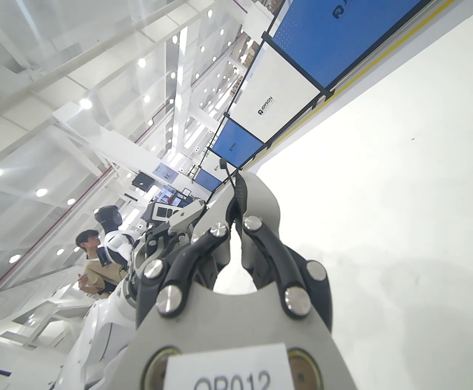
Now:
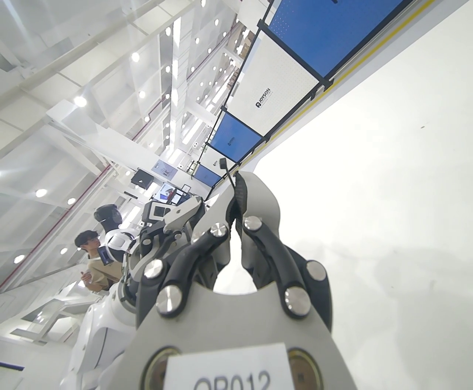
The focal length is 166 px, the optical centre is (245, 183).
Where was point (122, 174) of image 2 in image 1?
[123, 176]
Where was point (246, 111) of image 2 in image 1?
[248, 118]
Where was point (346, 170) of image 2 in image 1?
[346, 179]
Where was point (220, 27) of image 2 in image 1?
[225, 36]
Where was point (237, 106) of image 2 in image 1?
[240, 112]
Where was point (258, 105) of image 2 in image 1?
[260, 112]
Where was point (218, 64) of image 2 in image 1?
[222, 71]
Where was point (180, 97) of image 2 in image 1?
[184, 102]
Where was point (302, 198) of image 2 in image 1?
[303, 204]
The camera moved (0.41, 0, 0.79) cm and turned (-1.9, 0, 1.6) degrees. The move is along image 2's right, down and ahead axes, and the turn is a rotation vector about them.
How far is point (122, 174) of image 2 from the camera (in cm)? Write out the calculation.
Same point in image 1: (123, 176)
Lens distortion: small
Without the rotation = (123, 176) rotated by (1.9, 0, -1.6) degrees = (123, 174)
Shift in x = 123 − 122 = 1 px, too small to triangulate
Estimated depth ≈ 453.4 cm
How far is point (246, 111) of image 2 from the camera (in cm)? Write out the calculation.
Same point in image 1: (248, 118)
Lens distortion: small
Without the rotation = (248, 118) rotated by (1.9, 0, -1.6) degrees = (246, 112)
Shift in y = 112 − 111 = 1 px, too small to triangulate
Estimated depth ≈ 247.0 cm
